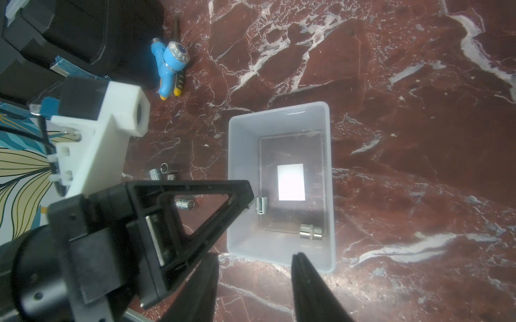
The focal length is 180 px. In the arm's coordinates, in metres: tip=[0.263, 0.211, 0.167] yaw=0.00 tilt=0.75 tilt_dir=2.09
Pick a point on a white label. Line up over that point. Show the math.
White label: at (291, 176)
Spot straight below the gripper: (304, 220)
Offset right in the image ≈ -0.015 m
Offset up in the image ≈ 0.054 m
Image right, in the arm's axes = (cos(yaw), sin(yaw)) = (cos(0.00), sin(0.00)) = (1.000, 0.000)
Image up, in the arm's axes = (-sin(yaw), cos(yaw)) = (0.000, 1.000)
Move = offset right × image right + offset up × image up = -0.015 × (1.000, 0.000) + 0.054 × (0.000, 1.000) = (-0.015, 0.054) m
New position = tip + move = (0.263, 0.211) + (-0.015, 0.054) = (0.248, 0.265) m
Length of the move = √((-0.015)² + 0.054²) = 0.056 m
Lined up to begin with (within 0.02 m)? 0.056 ≥ 0.02, so no
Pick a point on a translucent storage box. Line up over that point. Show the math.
Translucent storage box: at (280, 146)
Spot straight below the gripper: (304, 220)
Offset right in the image ≈ -0.029 m
Offset up in the image ≈ 0.093 m
Image right, in the arm's axes = (cos(yaw), sin(yaw)) = (cos(0.00), sin(0.00)) = (1.000, 0.000)
Image up, in the arm's axes = (-sin(yaw), cos(yaw)) = (0.000, 1.000)
Move = offset right × image right + offset up × image up = -0.029 × (1.000, 0.000) + 0.093 × (0.000, 1.000) = (-0.029, 0.093) m
New position = tip + move = (0.263, 0.211) + (-0.029, 0.093) = (0.234, 0.304) m
Length of the move = √((-0.029)² + 0.093²) = 0.097 m
Lined up to begin with (within 0.02 m)? 0.097 ≥ 0.02, so no
